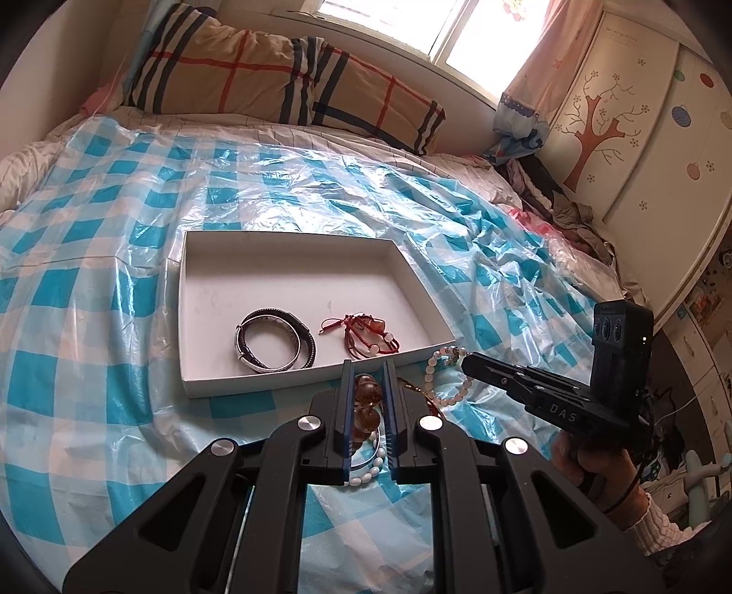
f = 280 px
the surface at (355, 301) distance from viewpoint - 35.0 centimeters
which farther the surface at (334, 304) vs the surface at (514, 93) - the surface at (514, 93)
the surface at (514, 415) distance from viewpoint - 28.5 centimeters
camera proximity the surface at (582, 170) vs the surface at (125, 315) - the surface at (125, 315)
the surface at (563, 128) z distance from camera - 119.9 centimeters
